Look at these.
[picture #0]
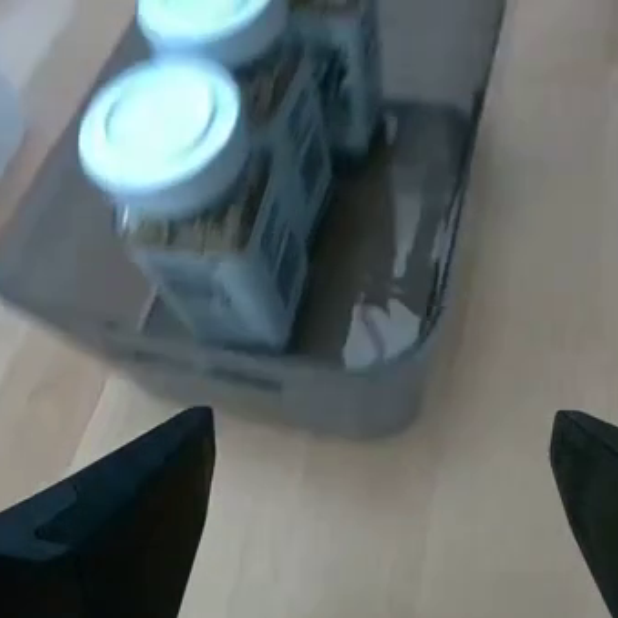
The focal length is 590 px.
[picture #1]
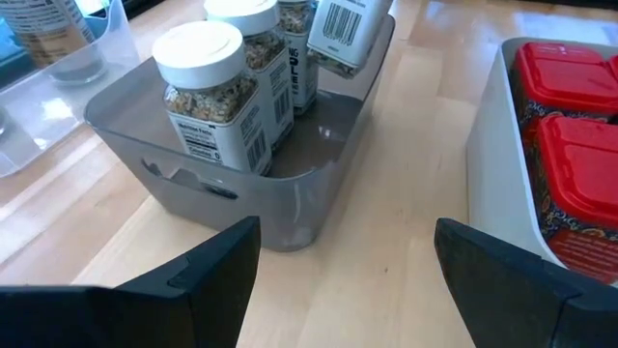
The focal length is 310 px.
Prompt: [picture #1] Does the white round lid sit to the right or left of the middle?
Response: left

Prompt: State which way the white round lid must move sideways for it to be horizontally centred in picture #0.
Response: right

